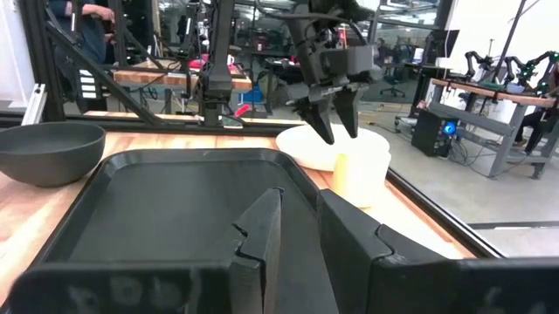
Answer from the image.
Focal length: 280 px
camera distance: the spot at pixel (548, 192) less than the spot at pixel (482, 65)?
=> yes
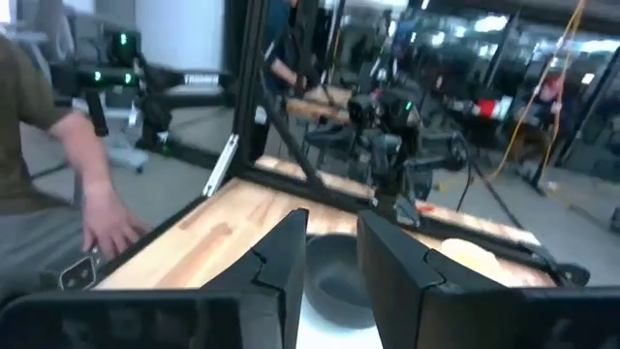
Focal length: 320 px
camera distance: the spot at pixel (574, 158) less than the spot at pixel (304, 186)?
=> no
